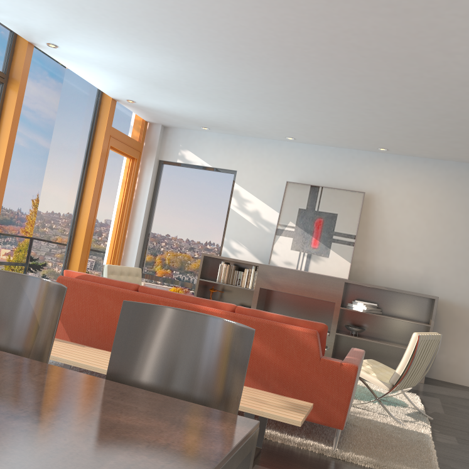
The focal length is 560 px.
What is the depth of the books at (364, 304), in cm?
784.2
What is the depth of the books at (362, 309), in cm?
784.0
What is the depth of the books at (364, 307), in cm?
784.1
